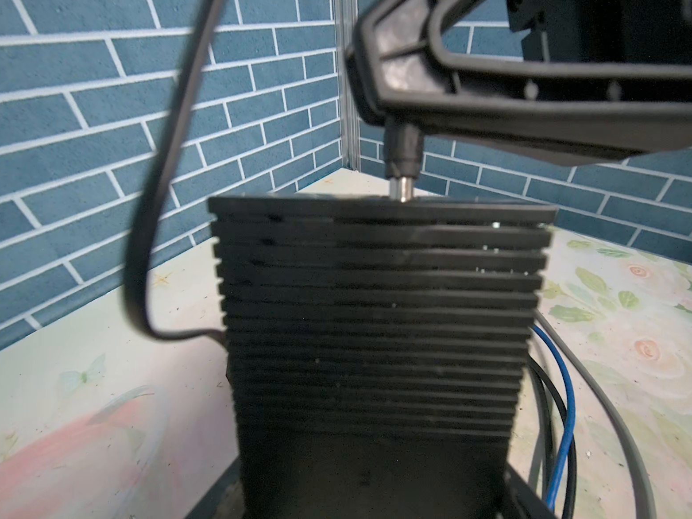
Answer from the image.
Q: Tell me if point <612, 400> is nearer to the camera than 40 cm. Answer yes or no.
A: yes
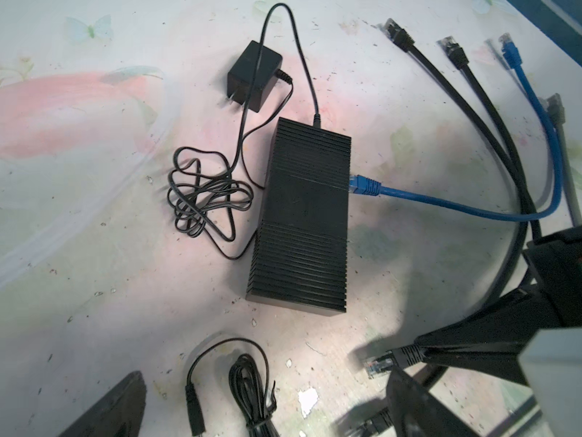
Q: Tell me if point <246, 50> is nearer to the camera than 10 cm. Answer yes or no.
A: no
